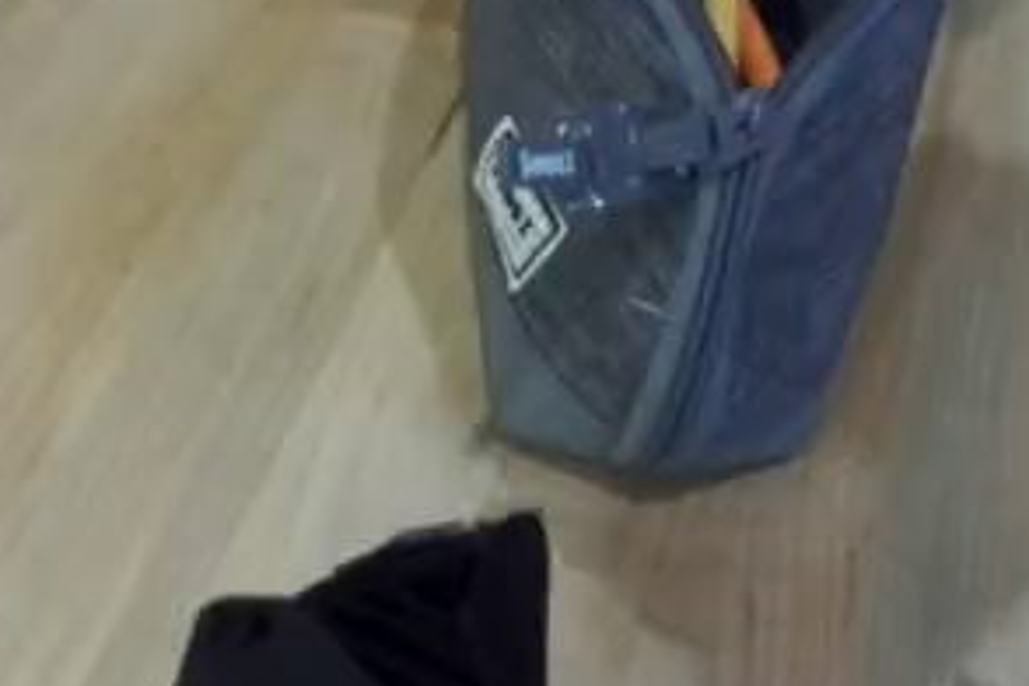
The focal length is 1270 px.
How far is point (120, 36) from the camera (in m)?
0.37
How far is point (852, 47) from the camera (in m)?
0.25
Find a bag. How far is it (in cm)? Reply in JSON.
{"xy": [684, 194], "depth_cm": 24.5}
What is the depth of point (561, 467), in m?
0.30
